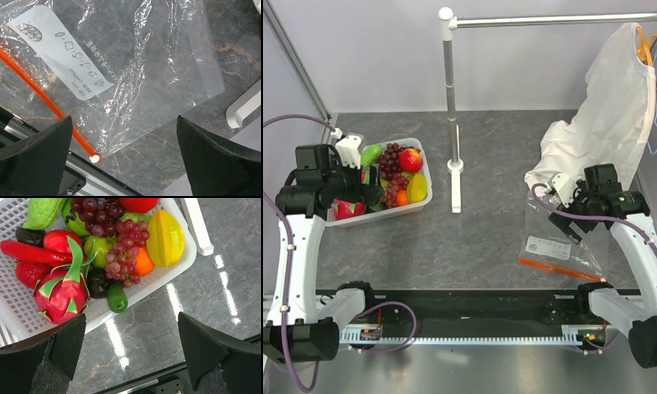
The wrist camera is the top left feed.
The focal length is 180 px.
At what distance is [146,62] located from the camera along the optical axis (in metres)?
0.272

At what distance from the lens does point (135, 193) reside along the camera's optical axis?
0.409m

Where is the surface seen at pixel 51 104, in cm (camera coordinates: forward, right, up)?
(26.8, -11.7, -0.9)

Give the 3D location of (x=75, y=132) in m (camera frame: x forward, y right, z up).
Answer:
(0.297, -0.089, -0.056)

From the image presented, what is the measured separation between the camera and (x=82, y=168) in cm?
33.3

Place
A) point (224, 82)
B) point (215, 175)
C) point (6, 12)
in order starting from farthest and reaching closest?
1. point (224, 82)
2. point (6, 12)
3. point (215, 175)

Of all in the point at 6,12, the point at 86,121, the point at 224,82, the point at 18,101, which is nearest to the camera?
the point at 6,12

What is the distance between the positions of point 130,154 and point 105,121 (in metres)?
0.089

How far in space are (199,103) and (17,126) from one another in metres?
0.301

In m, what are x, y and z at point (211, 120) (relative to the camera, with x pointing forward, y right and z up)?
(0.348, 0.152, -0.043)

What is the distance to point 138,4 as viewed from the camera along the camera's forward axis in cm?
23.6

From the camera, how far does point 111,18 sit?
0.236 m

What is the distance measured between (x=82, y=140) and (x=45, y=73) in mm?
125

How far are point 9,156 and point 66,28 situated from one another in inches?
7.67

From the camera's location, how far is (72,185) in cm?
33.6

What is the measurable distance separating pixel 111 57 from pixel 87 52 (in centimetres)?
3.5

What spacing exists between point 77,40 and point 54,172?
0.178m

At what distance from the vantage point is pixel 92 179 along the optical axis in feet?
1.154

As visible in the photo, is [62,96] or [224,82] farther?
[224,82]

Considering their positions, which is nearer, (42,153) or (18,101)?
(42,153)

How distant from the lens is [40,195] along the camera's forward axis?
0.308 feet

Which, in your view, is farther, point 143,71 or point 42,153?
point 143,71

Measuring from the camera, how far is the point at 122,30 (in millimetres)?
246
